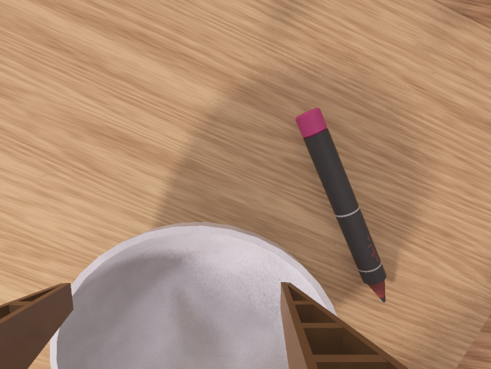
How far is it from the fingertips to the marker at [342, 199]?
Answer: 99 millimeters.
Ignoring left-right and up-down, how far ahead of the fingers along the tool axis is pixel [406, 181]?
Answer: 73 millimeters.
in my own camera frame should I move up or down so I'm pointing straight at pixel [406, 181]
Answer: Up.
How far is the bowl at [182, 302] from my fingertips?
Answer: 82 millimeters.
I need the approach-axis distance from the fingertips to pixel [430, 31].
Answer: 71 millimeters.
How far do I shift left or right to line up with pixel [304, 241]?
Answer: 60 millimeters to the right.
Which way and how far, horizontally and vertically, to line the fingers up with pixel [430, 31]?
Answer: 121 millimeters to the right; 110 millimeters up.
